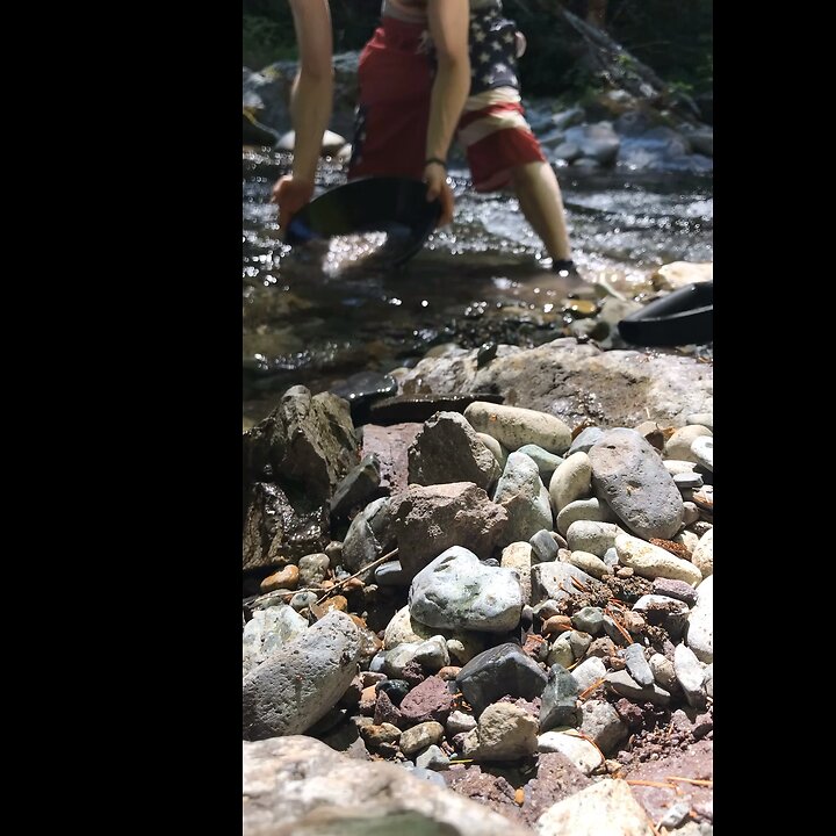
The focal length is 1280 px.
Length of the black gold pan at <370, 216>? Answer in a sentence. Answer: A ruler laid along the black gold pan at <370, 216> would read about 0.29 m.
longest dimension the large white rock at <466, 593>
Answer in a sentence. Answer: In the real world, the longest dimension of the large white rock at <466, 593> is about 0.11 m.
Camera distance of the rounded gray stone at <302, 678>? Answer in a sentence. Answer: From the look of it, the rounded gray stone at <302, 678> is 1.12 m from the camera.
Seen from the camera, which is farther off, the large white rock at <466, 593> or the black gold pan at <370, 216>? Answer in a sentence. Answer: For the large white rock at <466, 593> versus the black gold pan at <370, 216>, the deeper object is the black gold pan.
